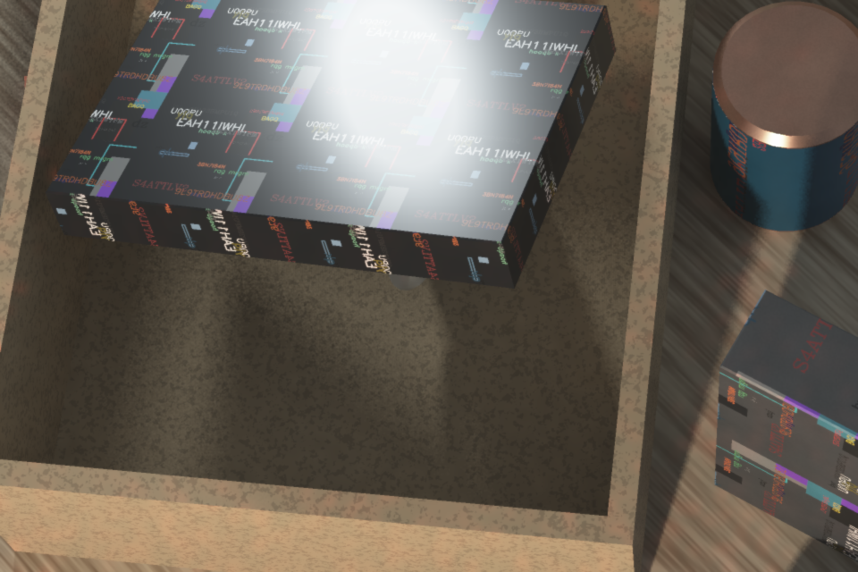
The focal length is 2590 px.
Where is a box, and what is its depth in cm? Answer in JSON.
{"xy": [340, 132], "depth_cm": 115.2}
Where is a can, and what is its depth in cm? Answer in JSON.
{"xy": [786, 116], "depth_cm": 117.4}
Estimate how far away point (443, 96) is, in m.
1.154
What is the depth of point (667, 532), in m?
1.224
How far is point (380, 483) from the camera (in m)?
1.242
